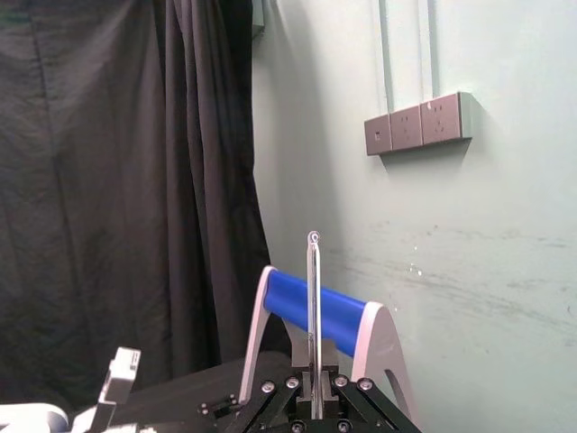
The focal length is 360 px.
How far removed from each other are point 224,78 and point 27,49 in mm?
647

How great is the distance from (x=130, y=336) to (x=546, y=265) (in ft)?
3.976

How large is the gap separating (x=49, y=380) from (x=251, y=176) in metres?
0.959

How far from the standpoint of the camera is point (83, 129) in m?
1.169

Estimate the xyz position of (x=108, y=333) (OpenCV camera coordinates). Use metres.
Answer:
(-0.630, 0.381, 1.210)

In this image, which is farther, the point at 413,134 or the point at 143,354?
the point at 143,354

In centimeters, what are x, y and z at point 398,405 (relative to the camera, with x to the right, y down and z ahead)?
(14.0, 23.9, 46.0)

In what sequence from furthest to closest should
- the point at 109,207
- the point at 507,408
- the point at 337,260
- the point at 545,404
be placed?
the point at 109,207, the point at 337,260, the point at 507,408, the point at 545,404

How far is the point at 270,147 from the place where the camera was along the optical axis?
141.3 centimetres

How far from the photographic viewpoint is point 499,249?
2.161 ft

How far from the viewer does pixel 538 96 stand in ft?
1.884

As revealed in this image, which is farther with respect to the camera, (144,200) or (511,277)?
(144,200)

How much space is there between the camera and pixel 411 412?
45.3cm

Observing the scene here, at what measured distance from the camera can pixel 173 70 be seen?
1124 millimetres

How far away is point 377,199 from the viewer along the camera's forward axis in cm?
92.7

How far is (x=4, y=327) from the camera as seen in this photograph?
1142 mm

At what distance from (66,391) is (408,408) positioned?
1.219 m
